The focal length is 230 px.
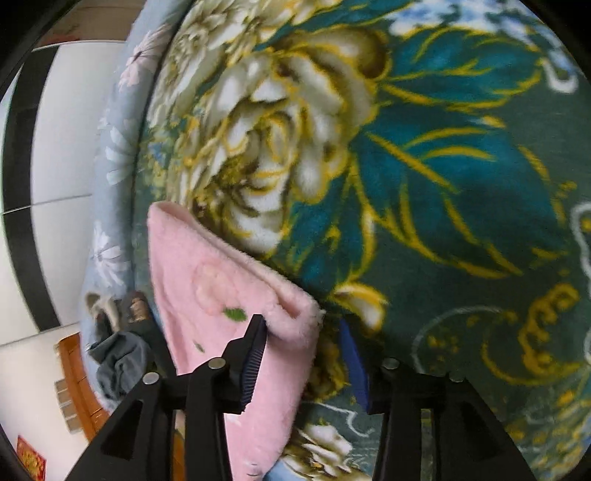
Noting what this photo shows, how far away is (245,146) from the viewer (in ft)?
0.420

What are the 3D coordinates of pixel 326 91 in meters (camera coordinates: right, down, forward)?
(0.014, -0.080, 0.088)

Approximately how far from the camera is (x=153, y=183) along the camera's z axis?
0.249 metres

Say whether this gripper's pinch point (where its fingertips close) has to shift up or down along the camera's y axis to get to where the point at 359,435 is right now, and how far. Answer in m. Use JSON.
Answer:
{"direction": "down", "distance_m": 0.083}

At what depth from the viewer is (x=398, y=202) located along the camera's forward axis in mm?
82

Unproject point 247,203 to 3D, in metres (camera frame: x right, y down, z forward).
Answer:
(-0.032, -0.034, 0.135)

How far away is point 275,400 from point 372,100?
18.0 cm

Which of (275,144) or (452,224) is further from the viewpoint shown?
(275,144)

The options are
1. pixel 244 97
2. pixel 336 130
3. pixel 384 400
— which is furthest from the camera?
pixel 244 97

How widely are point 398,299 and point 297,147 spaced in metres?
0.086

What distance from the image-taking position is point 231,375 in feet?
0.243

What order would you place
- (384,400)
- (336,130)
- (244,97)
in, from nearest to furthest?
1. (384,400)
2. (336,130)
3. (244,97)

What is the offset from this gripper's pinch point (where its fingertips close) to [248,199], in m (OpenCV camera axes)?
(-0.032, -0.072, 0.006)

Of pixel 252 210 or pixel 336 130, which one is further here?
pixel 252 210

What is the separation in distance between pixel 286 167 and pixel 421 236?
0.241 ft

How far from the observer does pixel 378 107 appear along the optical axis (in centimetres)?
7.7

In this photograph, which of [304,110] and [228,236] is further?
[228,236]

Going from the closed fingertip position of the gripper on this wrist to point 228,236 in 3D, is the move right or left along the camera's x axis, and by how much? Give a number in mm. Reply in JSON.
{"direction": "left", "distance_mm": 50}

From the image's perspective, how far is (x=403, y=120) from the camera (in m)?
0.072

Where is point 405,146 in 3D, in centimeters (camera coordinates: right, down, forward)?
(4.2, -4.4, 7.5)

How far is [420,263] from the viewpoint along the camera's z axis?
8.0 cm

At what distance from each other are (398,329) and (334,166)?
7.8 cm

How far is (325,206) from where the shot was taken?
0.103 m

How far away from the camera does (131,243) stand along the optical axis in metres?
0.393

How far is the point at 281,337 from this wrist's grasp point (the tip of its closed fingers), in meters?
0.018

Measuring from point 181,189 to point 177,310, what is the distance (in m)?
0.116

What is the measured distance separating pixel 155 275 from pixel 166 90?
252 mm
